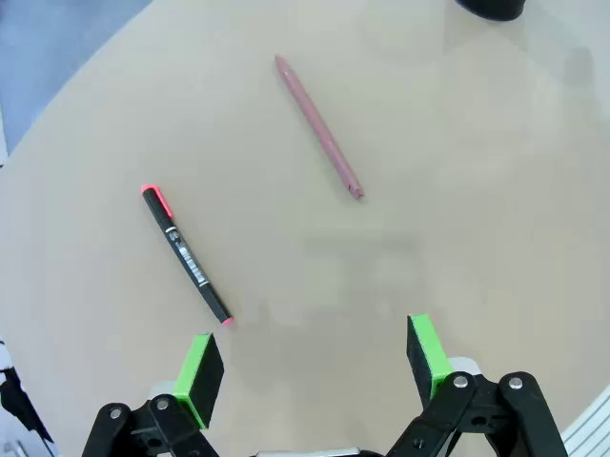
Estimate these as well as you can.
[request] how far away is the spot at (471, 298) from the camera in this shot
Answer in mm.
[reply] 232 millimeters.
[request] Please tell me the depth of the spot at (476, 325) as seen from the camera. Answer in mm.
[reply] 230 millimeters.
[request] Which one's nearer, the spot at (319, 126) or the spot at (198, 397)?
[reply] The spot at (198, 397).
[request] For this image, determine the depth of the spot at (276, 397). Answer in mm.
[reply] 248 millimeters.
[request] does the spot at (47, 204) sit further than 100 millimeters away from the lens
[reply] Yes.
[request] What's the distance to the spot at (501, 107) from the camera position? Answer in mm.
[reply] 241 millimeters.
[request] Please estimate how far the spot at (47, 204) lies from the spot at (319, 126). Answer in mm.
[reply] 307 millimeters.
